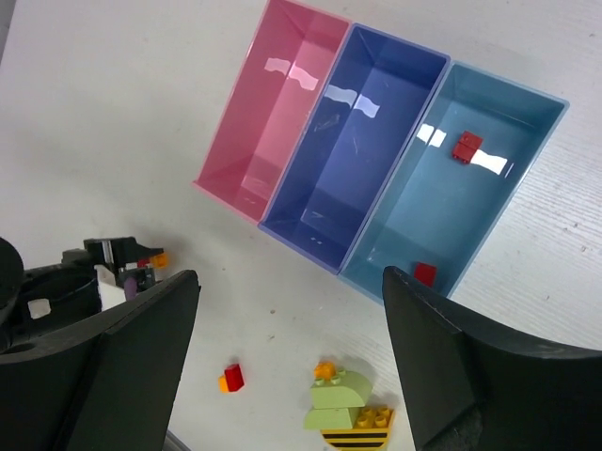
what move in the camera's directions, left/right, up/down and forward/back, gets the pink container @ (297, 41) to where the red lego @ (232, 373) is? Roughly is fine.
7 cm left, 32 cm down and 5 cm forward
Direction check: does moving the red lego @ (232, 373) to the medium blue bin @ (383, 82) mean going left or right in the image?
Right
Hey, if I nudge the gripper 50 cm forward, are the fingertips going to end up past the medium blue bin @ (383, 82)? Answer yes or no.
Yes
